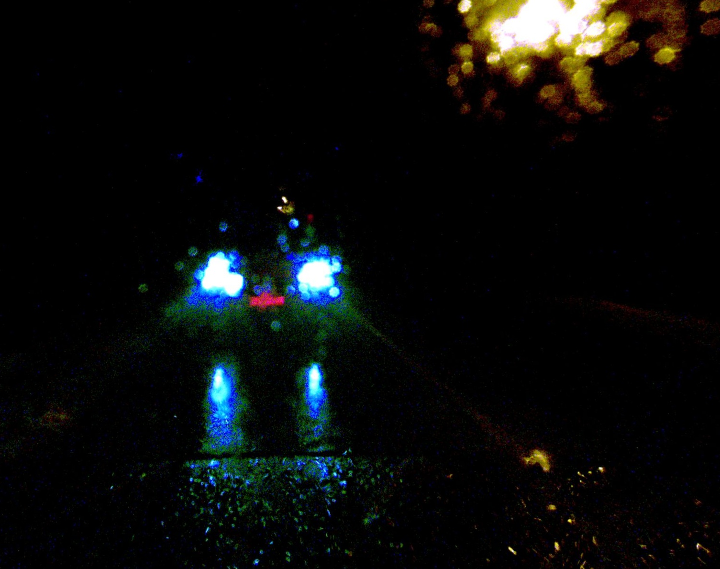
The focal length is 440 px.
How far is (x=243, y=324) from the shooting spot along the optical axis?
6195 millimetres

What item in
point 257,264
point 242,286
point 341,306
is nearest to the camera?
point 242,286

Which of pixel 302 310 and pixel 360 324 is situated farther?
pixel 360 324

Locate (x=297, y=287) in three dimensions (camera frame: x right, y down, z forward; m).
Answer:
(-0.91, 0.06, 6.46)

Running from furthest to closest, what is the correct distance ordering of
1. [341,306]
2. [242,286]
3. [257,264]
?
[341,306] > [257,264] > [242,286]

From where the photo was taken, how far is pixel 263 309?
6118 mm

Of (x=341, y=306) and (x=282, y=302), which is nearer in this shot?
(x=282, y=302)

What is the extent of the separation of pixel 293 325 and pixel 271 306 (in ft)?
4.21

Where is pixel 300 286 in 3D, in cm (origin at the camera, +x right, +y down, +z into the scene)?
(-86, 4, 642)

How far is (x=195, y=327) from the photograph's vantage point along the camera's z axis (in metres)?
7.23

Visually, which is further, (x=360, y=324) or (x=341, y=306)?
(x=341, y=306)

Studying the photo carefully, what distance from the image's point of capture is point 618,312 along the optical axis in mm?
9571

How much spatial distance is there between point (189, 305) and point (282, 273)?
13.0ft

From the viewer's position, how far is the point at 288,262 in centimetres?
702

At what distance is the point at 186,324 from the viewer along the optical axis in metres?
7.35

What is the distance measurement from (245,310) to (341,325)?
1930 mm

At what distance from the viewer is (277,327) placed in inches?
247

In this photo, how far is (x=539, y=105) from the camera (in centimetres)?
1256

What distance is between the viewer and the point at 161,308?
874 cm

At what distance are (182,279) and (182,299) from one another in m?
4.01

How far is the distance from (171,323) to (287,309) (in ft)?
8.26

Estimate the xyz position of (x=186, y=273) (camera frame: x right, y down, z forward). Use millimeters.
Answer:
(-6378, -329, 15448)

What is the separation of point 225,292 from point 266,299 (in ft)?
2.32
